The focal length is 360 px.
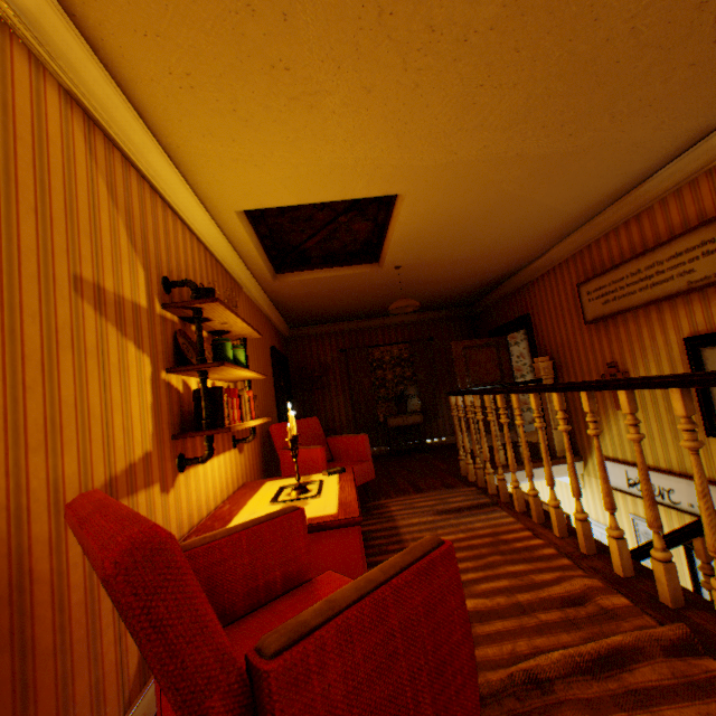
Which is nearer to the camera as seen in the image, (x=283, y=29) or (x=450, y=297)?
(x=283, y=29)

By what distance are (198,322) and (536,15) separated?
261cm

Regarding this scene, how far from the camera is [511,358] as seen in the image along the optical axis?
8750 mm

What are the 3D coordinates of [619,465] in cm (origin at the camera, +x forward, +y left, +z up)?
(476, -347, -143)

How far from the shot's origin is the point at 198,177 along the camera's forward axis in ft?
9.05

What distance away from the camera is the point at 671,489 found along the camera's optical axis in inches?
158

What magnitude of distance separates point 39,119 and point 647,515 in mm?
3572

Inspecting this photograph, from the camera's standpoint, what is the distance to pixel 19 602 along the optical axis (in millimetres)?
1133

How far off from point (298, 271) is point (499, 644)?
4675 millimetres

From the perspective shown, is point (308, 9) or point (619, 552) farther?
point (619, 552)

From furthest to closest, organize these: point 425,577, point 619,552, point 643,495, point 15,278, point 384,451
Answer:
point 384,451 > point 619,552 > point 643,495 > point 15,278 > point 425,577

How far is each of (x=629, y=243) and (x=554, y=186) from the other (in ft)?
4.47

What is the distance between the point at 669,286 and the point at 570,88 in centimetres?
243

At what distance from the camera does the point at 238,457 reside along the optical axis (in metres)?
3.60

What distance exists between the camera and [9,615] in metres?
1.09

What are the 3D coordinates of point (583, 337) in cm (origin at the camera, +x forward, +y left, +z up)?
(516, -325, 30)

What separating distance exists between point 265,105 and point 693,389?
4.65m

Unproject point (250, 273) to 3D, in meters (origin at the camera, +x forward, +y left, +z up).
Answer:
(4.71, 1.42, 1.11)

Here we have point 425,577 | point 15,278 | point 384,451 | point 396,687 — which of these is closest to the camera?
point 396,687

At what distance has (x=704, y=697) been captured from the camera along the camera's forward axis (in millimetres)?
1403

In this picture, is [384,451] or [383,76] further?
[384,451]

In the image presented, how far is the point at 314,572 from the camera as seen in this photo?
6.98 feet

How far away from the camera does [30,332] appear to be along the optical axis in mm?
1309
